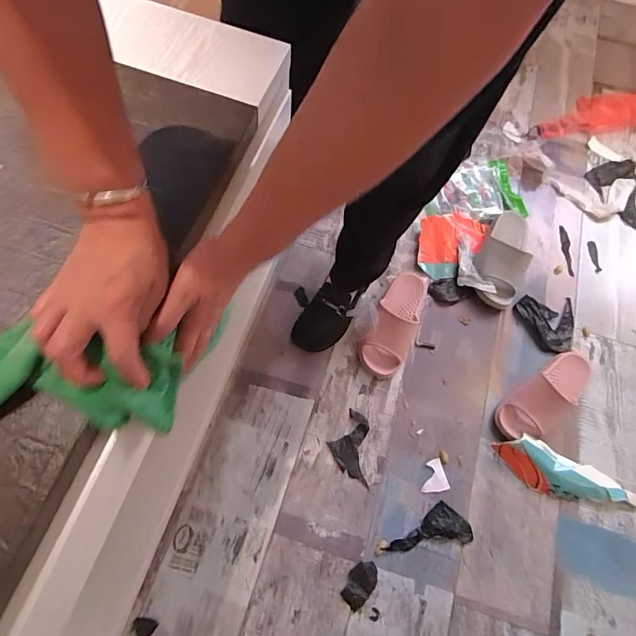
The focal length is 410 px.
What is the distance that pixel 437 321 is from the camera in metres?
0.913

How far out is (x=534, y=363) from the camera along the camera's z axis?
0.856m

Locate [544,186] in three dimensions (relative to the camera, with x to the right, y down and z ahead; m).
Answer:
(0.608, -0.353, 1.099)

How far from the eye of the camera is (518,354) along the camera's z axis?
0.879 metres

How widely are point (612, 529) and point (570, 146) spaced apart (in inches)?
39.36

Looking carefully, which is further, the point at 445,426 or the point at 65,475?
the point at 445,426

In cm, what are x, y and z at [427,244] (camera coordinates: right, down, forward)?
(26.1, -17.4, 97.1)

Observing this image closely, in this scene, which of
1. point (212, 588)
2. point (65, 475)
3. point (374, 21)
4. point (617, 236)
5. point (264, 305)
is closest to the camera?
point (374, 21)

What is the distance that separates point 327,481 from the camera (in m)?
0.769

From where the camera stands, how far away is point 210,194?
447 mm

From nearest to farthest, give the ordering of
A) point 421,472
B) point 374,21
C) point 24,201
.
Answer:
point 374,21 → point 24,201 → point 421,472

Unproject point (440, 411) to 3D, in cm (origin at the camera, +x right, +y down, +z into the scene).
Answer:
(24.9, 19.0, 83.2)

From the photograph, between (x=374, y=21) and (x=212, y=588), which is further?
(x=212, y=588)

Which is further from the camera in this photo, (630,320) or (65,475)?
(630,320)

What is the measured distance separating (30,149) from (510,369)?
2.875 feet

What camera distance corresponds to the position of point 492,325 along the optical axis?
2.978 ft

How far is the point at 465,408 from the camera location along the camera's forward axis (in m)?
0.835

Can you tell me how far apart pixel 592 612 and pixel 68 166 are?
3.214 ft

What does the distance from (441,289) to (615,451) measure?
18.43 inches

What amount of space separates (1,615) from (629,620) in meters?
0.910

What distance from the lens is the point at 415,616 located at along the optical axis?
69.0cm

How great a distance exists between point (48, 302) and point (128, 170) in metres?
0.122

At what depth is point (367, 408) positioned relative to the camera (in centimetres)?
82.7
